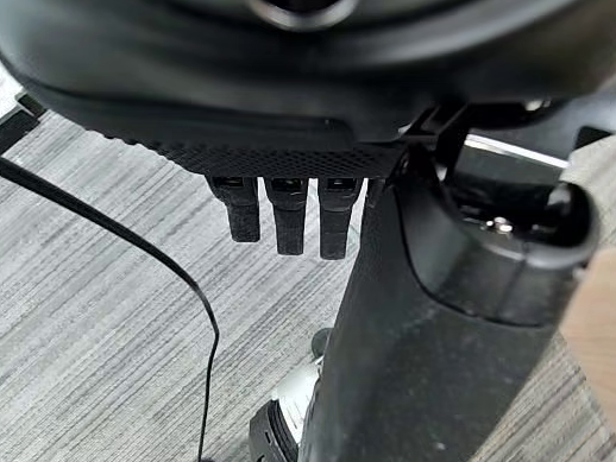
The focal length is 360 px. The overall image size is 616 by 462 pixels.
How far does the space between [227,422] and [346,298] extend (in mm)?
569

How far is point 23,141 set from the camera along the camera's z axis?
647 mm

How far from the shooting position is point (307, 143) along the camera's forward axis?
65 millimetres

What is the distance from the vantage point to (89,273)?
1.995ft

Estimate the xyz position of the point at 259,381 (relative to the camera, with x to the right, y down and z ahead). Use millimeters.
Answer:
(-75, 237, 566)

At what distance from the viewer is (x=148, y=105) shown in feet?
0.187

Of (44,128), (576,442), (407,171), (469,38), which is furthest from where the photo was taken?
(44,128)

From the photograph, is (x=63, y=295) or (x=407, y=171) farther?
(x=63, y=295)

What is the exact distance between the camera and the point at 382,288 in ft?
0.226

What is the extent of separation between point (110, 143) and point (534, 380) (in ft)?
2.594

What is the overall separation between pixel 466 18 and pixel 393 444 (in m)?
0.079

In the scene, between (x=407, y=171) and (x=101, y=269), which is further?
(x=101, y=269)

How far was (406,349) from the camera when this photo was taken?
0.067m

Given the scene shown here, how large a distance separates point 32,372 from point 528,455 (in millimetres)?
780

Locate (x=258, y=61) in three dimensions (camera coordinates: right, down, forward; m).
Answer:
(-0.007, -0.023, 0.049)

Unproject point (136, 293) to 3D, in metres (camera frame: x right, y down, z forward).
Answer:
(-0.279, 0.103, 0.600)

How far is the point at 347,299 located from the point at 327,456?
0.130ft

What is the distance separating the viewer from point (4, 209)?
626 mm

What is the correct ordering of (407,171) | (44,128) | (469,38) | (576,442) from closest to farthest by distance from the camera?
(469,38) < (407,171) < (576,442) < (44,128)

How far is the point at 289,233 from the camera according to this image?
0.668 ft

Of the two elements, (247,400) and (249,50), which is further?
(247,400)

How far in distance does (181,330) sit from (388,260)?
58.4cm

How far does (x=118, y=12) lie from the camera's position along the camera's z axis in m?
0.045
